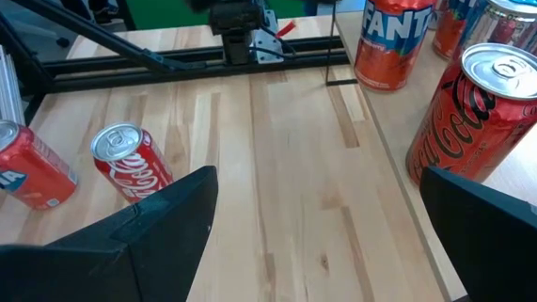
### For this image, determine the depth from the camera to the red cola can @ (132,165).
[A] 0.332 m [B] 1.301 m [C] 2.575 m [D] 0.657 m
A

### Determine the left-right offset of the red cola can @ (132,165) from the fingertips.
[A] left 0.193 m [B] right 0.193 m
A

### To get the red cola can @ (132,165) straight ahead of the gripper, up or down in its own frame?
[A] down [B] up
A

